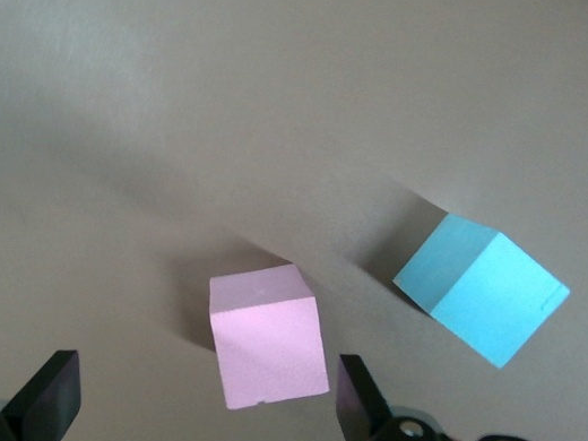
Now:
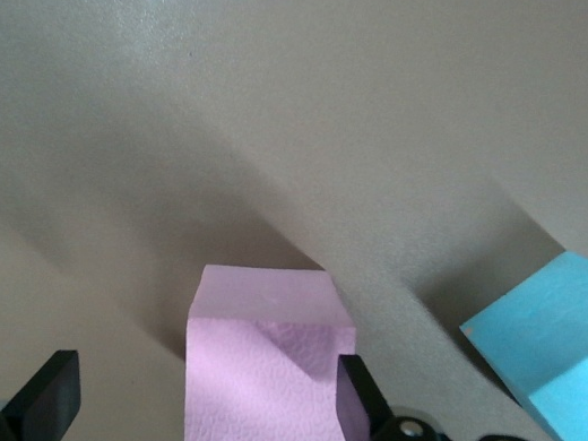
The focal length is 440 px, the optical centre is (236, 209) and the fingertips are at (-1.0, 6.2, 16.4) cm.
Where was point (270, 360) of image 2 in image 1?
[268, 330]
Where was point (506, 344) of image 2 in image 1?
[418, 284]
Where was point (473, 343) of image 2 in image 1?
[402, 289]
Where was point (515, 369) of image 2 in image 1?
[424, 298]
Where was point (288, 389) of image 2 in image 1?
[283, 345]
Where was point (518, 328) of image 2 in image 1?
[424, 272]
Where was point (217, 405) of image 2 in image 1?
[241, 366]
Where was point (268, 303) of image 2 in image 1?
[258, 294]
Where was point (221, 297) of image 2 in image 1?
[226, 297]
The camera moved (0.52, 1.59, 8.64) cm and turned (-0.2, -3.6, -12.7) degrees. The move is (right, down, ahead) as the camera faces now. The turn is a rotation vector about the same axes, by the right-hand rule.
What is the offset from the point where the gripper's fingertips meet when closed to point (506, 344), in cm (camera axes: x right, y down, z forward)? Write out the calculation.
Same point in image 1: (418, 284)
Lens distortion: small
Corrected for the turn = (418, 284) rotated by (0.2, 3.6, 12.7) degrees = (429, 327)
Shift in x = 429 - 506 = -77 px
Pixels from centre = 429 - 236 = 193 px
Depth = (focal length · move right - pixels from centre · move ahead) / shift = (440 · 0.52 - 193 · 8.64) / (-77) = (228.8 - 1667.52) / (-77) = -1438.72 / (-77) = 18.7 cm
Right of the camera = (x - centre x) · depth / focal length = (506 - 236) · 18.7 / 440 = 11.5 cm
Down from the camera = (y - centre y) · depth / focal length = (344 - 209) · 18.7 / 440 = 5.7 cm
From the fingertips = (right, down, depth) - fingertips = (11.5, 5.7, 18.7) - (-1.0, 6.2, 16.4) = (12.5, -0.5, 2.3) cm
Is that point where the fingertips would close? no
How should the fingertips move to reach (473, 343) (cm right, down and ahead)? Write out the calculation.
Same point in image 1: (402, 289)
Lens distortion: small
Corrected for the turn = (402, 289) rotated by (0.2, 3.6, 12.7) degrees = (412, 328)
Shift in x = 412 - 473 = -61 px
Pixels from centre = 412 - 236 = 176 px
Depth = (focal length · move right - pixels from centre · move ahead) / shift = (440 · 0.52 - 176 · 8.64) / (-61) = (228.8 - 1520.64) / (-61) = -1291.84 / (-61) = 21.2 cm
Right of the camera ≈ 11.6 cm
Down from the camera ≈ 6.5 cm
From the fingertips = (right, down, depth) - fingertips = (11.6, 6.5, 21.2) - (-1.0, 6.2, 16.4) = (12.6, 0.3, 4.8) cm
Is that point where the fingertips would close? no
